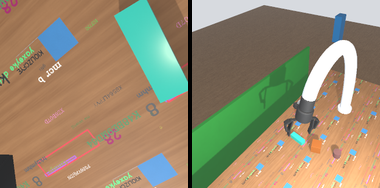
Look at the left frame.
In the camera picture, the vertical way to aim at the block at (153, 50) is up.
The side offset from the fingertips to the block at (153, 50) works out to 3.1 centimeters right.
